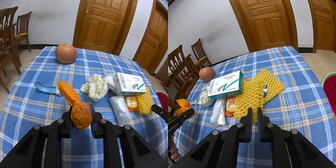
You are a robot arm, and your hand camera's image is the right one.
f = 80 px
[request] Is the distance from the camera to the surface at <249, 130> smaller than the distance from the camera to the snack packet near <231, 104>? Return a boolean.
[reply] true
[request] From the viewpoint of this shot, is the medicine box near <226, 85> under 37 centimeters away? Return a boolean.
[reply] true
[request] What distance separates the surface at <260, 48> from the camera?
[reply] 164.4 centimeters from the camera.
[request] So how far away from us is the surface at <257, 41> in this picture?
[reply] It's roughly 153.6 centimeters from the lens.
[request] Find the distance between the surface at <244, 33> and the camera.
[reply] About 124.7 centimeters from the camera.
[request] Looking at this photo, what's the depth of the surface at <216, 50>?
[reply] 152.9 centimeters or so.
